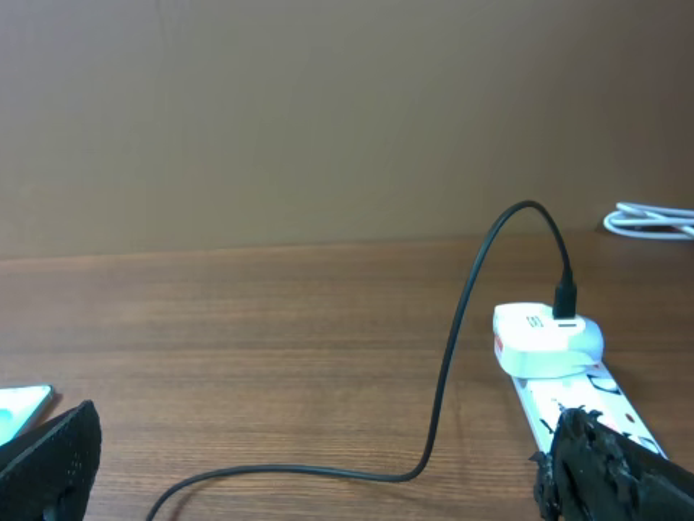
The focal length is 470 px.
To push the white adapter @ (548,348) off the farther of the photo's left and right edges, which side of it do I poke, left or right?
right
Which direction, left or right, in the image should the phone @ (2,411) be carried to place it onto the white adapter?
right
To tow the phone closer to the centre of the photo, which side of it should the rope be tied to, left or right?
right
